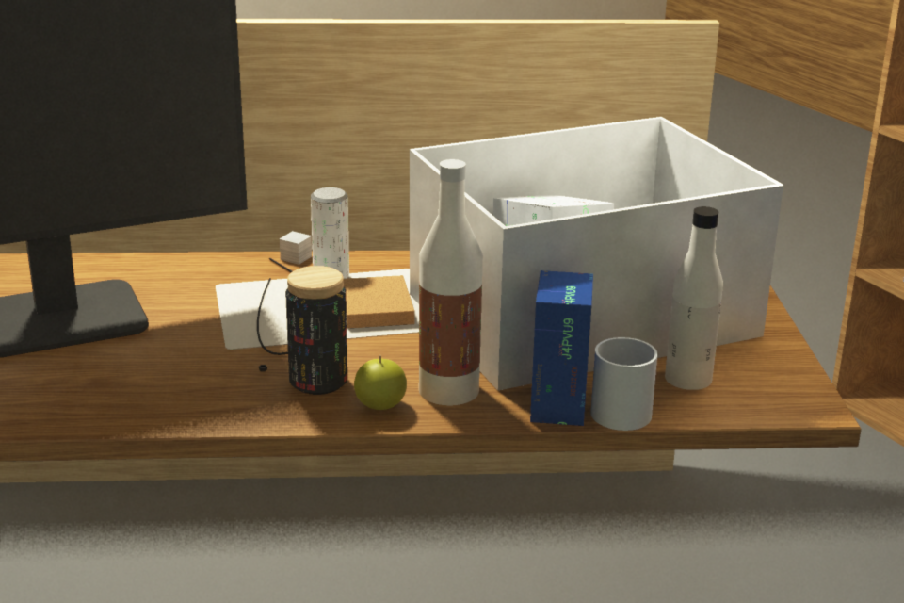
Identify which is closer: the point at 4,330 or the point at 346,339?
the point at 346,339

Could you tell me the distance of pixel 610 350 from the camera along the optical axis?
5.327 ft

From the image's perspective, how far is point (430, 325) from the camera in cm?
160.1

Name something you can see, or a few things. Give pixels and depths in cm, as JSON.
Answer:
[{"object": "box", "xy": [561, 348], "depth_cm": 155.9}, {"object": "can", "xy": [330, 229], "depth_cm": 190.2}]

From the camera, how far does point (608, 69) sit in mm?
2313

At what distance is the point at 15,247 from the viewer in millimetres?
2396

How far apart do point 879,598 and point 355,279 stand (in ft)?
3.690

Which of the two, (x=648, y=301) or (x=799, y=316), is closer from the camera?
(x=648, y=301)

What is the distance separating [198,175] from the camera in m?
1.824

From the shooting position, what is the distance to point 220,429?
1583 millimetres

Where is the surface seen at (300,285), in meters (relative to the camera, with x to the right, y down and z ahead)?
(-0.181, -0.019, 1.599)

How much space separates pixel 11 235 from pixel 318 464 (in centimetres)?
102.0

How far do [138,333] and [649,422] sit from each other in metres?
0.694

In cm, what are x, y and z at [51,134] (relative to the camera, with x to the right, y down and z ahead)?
(-51.7, -21.6, 171.9)

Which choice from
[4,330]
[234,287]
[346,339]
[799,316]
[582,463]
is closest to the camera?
[346,339]

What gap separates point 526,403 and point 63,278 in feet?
2.177

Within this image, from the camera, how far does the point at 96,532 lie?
8.099ft

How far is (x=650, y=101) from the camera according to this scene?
2.342 metres
